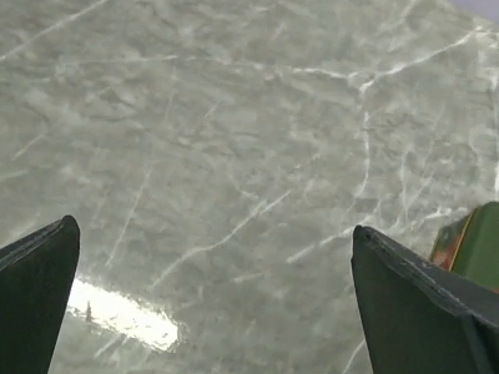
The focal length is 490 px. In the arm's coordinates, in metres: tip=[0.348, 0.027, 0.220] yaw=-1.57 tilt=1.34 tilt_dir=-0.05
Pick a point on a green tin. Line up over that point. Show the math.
Green tin: at (497, 247)
Where the gripper would land: (161, 331)
Error right in the picture ~ 0.220 m
Error up in the picture ~ 0.055 m
Picture right, in the arm's axes = (cos(yaw), sin(yaw)) = (cos(-1.57), sin(-1.57)) = (0.001, -1.000)
Picture up, in the arm's axes = (-sin(yaw), cos(yaw)) = (1.000, 0.001)
Move = error right * picture right + error up * picture up = 0.220 * (0.001, -1.000) + 0.055 * (1.000, 0.001) = (0.055, -0.220) m
New position = tip + move = (0.348, 0.027) + (0.055, -0.220) = (0.403, -0.193) m
Length of the move = sqrt(0.055**2 + (-0.220)**2) = 0.227 m
Lined up before moving (within 0.02 m)? 0.227 >= 0.02, so no
